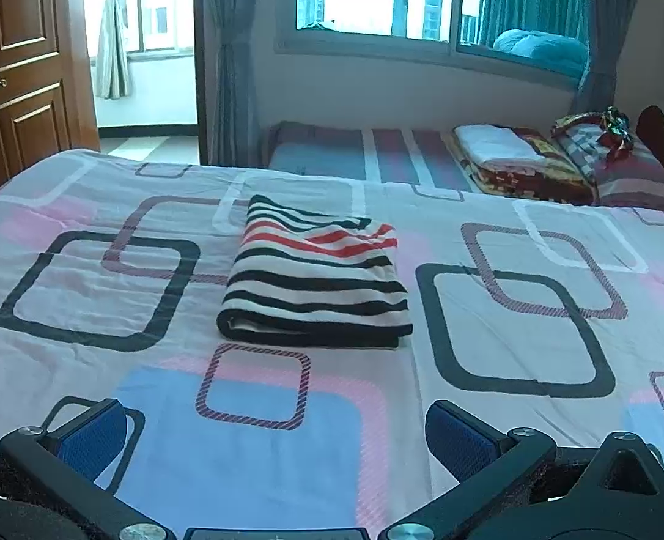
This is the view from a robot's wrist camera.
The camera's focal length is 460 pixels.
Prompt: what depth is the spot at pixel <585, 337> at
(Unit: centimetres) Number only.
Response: 56.2

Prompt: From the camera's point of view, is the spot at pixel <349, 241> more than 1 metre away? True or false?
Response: false

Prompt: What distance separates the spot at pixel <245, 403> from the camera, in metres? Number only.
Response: 0.433

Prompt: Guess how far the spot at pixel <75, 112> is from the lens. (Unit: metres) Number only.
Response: 2.112

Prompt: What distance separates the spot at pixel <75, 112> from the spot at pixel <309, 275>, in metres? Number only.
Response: 2.247

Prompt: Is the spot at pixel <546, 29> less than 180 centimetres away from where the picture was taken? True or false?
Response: false

